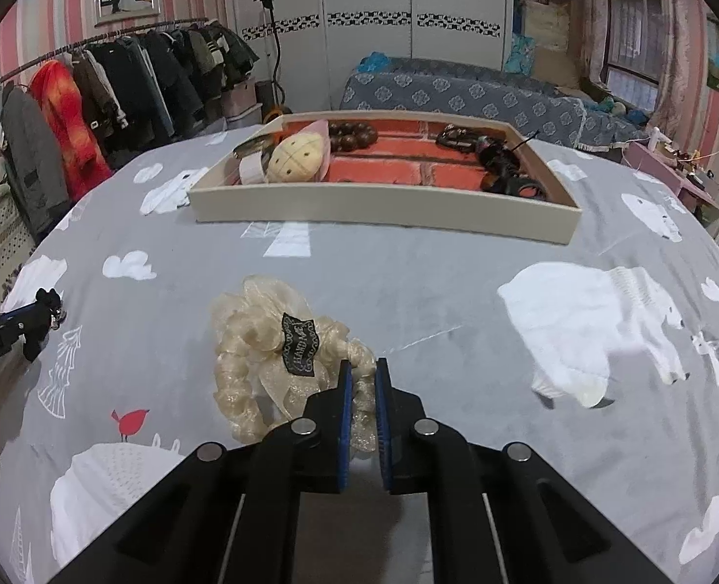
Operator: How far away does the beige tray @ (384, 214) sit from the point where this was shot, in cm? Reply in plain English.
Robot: Looking through the camera, the beige tray @ (384, 214) is about 21.7 centimetres away.
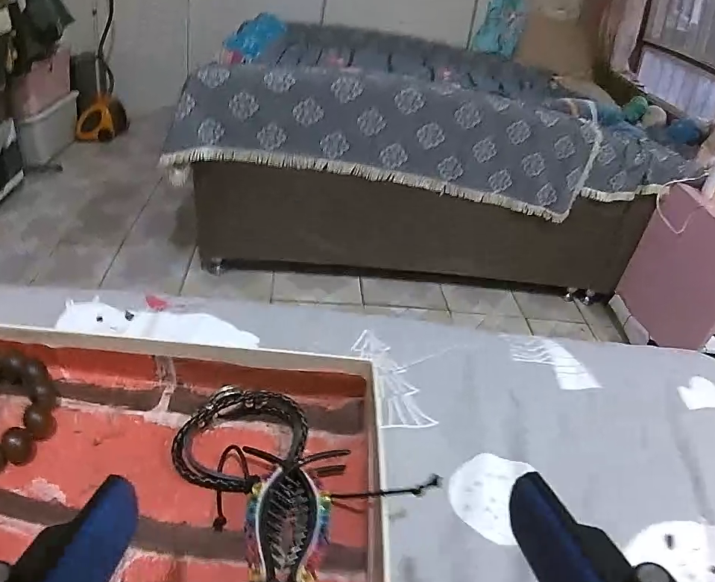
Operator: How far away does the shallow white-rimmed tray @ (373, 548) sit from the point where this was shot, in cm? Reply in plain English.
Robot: Looking through the camera, the shallow white-rimmed tray @ (373, 548) is about 17.9 centimetres away.
